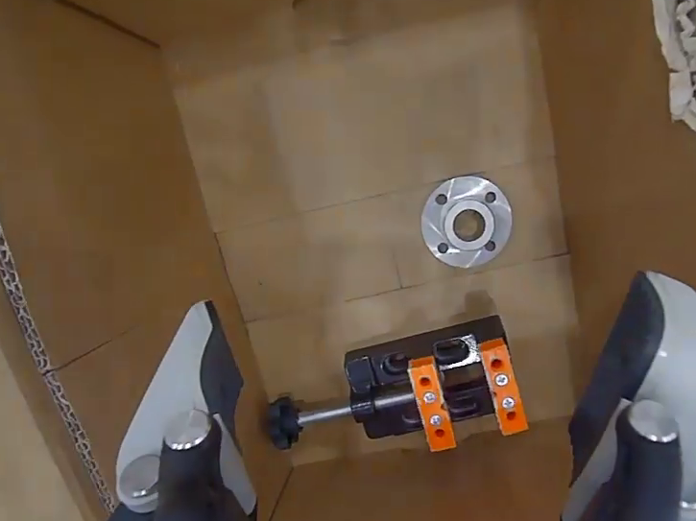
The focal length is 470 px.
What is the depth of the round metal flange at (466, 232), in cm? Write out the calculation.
Real size ≈ 5.7 cm
Opposite edges: (466, 176), (466, 268)
Apparent size = 268 − 176 = 92 px
Depth = focal length × real size / apparent size = 470 × 5.7 / 92 = 29.1 cm
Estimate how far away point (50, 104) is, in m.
0.175
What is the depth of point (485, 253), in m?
0.289
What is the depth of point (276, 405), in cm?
31.5
